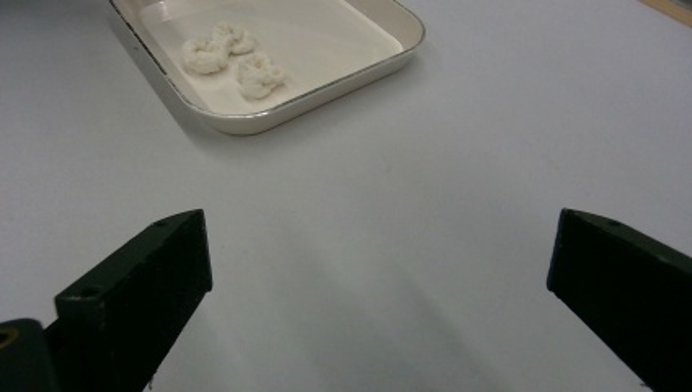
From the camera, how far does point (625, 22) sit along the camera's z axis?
0.29 m

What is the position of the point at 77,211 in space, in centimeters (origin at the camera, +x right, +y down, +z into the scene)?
(-10.9, 0.6, 14.4)

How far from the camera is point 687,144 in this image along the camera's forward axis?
0.21 m

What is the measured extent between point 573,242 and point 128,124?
18.8 centimetres

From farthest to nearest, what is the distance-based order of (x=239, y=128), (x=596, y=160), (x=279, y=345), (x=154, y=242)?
(x=596, y=160)
(x=239, y=128)
(x=279, y=345)
(x=154, y=242)

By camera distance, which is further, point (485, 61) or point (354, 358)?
point (485, 61)

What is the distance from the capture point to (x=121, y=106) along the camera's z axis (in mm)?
178

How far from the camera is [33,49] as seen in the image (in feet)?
0.64

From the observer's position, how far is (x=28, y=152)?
157 millimetres

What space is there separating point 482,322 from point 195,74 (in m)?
0.19

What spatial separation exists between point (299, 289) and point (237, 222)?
0.129 ft

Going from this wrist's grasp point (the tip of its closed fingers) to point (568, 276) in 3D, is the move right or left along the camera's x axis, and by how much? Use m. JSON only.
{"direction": "right", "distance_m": 0.044}

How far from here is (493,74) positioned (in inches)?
8.92

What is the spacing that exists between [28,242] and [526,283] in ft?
0.65

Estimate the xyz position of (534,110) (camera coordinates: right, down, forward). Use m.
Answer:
(0.114, -0.052, 0.211)

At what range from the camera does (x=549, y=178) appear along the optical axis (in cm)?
18.1

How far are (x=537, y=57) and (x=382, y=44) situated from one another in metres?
0.11

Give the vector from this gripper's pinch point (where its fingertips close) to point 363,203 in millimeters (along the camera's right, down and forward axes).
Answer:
(-1, -5, 48)

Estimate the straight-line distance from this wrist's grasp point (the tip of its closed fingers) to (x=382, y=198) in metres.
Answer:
0.05

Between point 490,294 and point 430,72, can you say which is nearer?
point 490,294

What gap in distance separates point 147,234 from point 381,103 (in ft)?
0.50

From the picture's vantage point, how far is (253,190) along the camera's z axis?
15.8 centimetres

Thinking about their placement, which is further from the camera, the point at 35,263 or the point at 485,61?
the point at 485,61

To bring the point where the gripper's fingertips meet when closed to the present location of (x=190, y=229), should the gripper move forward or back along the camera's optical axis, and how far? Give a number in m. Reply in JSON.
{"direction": "back", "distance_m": 0.031}

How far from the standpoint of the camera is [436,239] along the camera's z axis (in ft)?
0.51

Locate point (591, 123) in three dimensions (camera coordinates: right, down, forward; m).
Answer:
(0.148, -0.044, 0.210)

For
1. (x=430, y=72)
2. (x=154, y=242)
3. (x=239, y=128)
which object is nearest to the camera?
(x=154, y=242)
